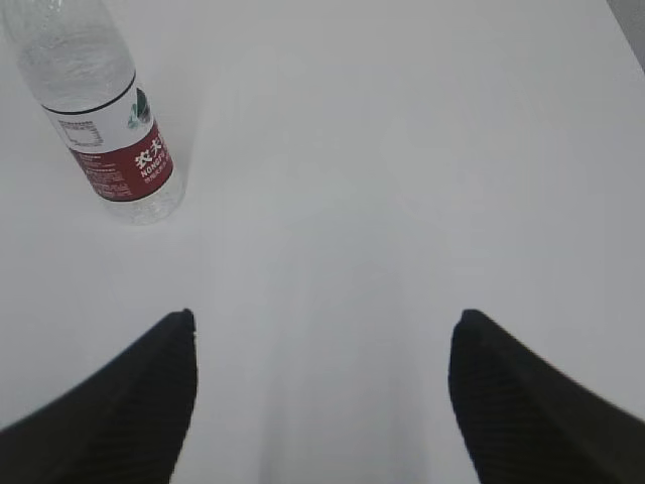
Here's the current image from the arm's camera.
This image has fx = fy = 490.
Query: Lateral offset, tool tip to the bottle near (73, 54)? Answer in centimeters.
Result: Left by 13.5 centimeters
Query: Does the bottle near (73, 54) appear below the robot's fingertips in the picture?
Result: No
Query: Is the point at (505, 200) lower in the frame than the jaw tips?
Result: No
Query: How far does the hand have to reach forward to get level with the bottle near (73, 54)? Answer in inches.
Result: Approx. 7.8 inches
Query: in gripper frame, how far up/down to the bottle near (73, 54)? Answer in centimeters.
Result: Up by 4.4 centimeters
